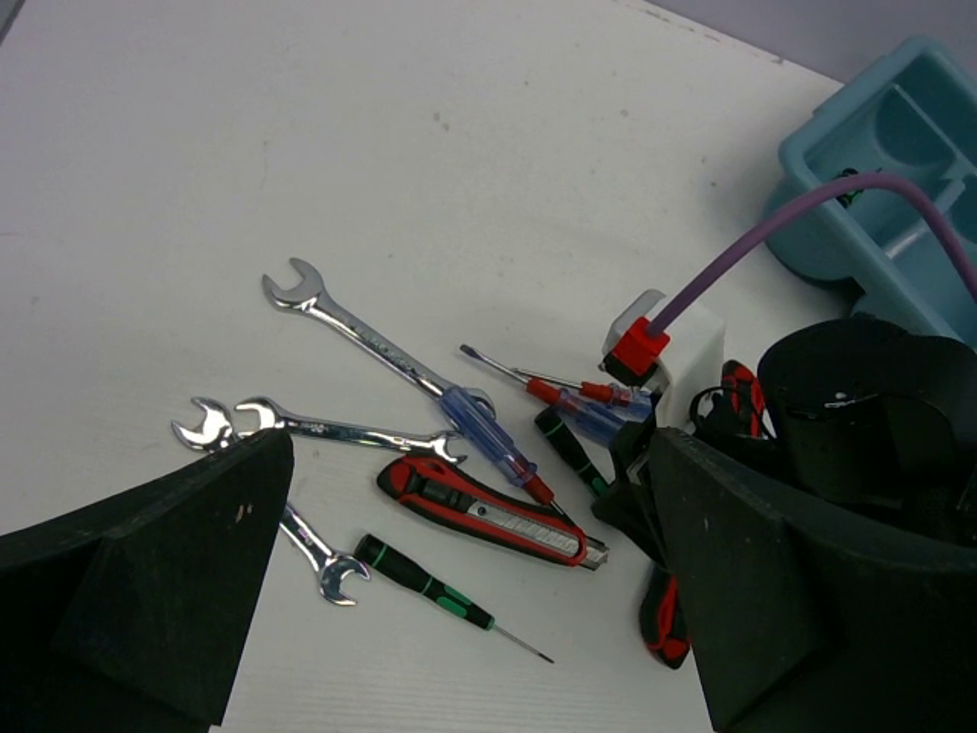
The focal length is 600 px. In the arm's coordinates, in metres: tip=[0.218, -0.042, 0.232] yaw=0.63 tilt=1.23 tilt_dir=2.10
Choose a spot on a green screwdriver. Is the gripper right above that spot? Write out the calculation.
Green screwdriver: at (371, 550)
Spot straight below the gripper: (374, 523)
Offset right in the image ≈ -0.002 m
Offset up in the image ≈ -0.017 m
Image right, in the arm's axes = (cos(yaw), sin(yaw)) = (cos(0.63), sin(0.63)) = (0.808, 0.589)
Image up, in the arm's axes = (-sin(yaw), cos(yaw)) = (-0.589, 0.808)
Move = offset right × image right + offset up × image up = -0.002 × (0.808, 0.589) + (-0.017) × (-0.589, 0.808) = (0.008, -0.015) m
New position = tip + move = (0.218, -0.042) + (0.008, -0.015) = (0.226, -0.057) m
Length of the move = √(0.008² + (-0.015)²) = 0.017 m
Lined up (within 0.02 m)? 0.017 < 0.02, so yes
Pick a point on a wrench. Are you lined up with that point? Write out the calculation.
Wrench: at (272, 416)
Spot straight below the gripper: (374, 523)
Offset right in the image ≈ -0.068 m
Offset up in the image ≈ 0.063 m
Image right, in the arm's axes = (cos(yaw), sin(yaw)) = (cos(0.63), sin(0.63)) = (0.808, 0.589)
Image up, in the arm's axes = (-sin(yaw), cos(yaw)) = (-0.589, 0.808)
Move = offset right × image right + offset up × image up = -0.068 × (0.808, 0.589) + 0.063 × (-0.589, 0.808) = (-0.092, 0.011) m
New position = tip + move = (0.218, -0.042) + (-0.092, 0.011) = (0.126, -0.031) m
Length of the move = √((-0.092)² + 0.011²) = 0.093 m
Lined up (within 0.02 m)? 0.093 ≥ 0.02, so no
